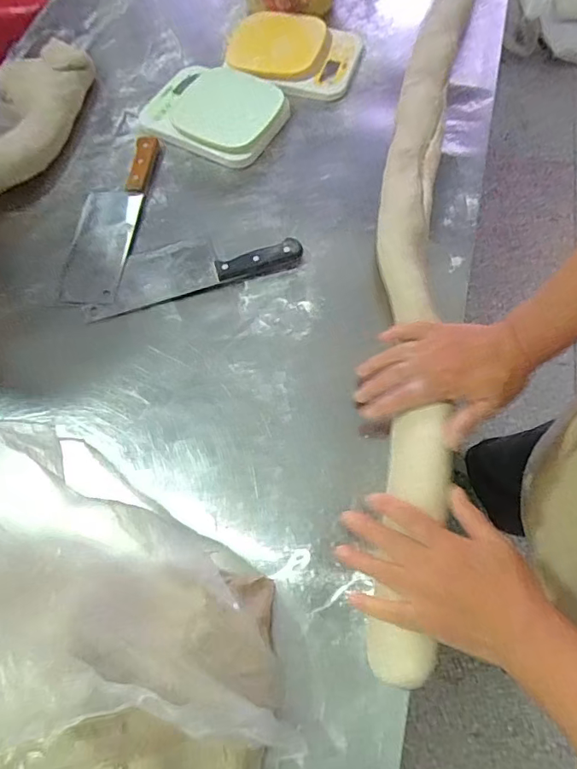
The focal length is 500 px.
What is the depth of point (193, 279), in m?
0.617
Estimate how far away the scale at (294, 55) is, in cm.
76.9
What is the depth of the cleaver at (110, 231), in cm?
68.0
